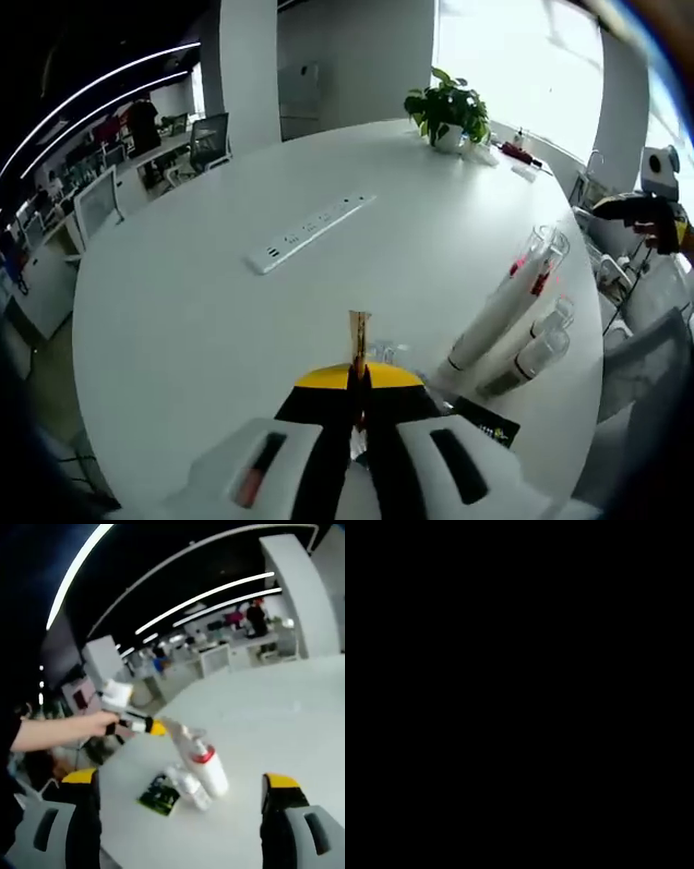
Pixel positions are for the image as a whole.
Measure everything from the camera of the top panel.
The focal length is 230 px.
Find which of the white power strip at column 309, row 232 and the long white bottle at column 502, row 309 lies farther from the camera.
The white power strip.
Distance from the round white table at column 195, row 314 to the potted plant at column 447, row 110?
Approximately 96.5 centimeters.
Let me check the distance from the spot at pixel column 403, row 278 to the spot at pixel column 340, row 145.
Approximately 68.8 centimeters.
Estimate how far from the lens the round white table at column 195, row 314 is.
Approximately 26.7 centimeters.
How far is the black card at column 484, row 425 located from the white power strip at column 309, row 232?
Approximately 38.2 centimeters.
